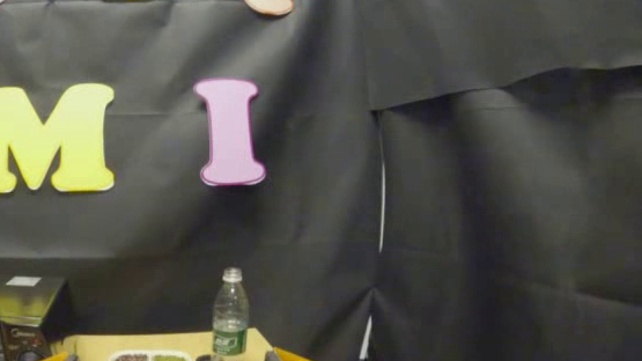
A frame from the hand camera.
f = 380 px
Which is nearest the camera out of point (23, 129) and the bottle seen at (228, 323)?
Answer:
the bottle seen at (228, 323)
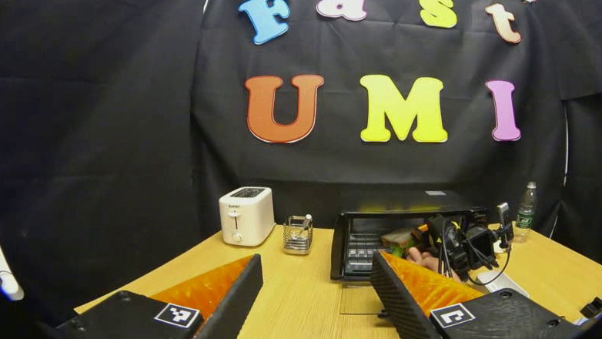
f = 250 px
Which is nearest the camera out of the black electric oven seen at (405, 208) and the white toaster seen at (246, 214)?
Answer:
the black electric oven
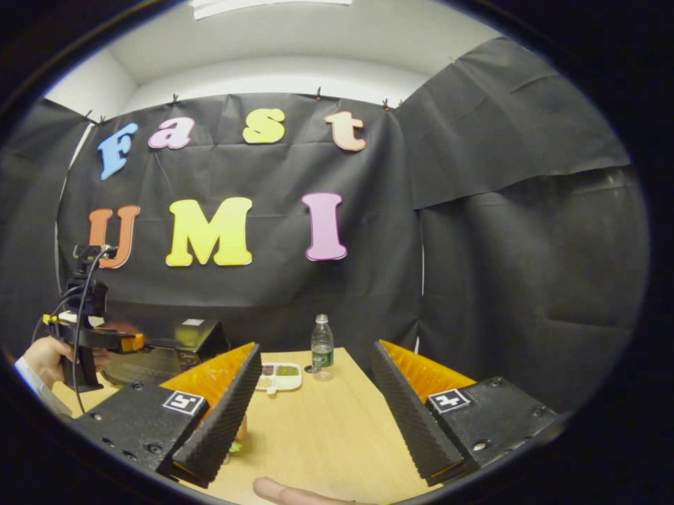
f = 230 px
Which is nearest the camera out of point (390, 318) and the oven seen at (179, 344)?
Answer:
the oven seen at (179, 344)
